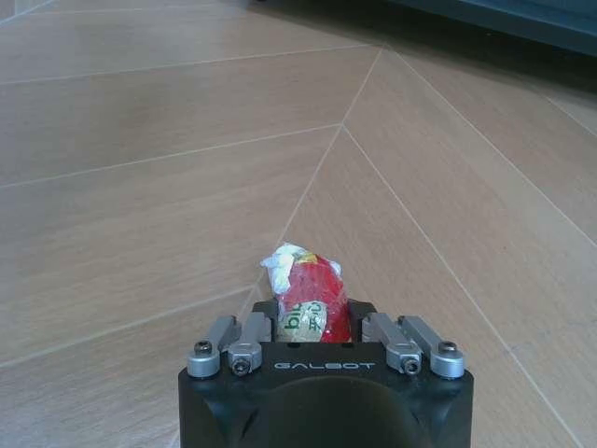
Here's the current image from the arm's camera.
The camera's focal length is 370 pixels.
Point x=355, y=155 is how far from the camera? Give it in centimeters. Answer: 33.9 cm
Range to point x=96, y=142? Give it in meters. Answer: 0.309 m
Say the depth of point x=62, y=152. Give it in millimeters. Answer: 298 mm
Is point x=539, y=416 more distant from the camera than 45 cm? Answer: No
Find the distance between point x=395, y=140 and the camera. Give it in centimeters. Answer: 36.0 cm
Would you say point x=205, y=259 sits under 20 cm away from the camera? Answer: No
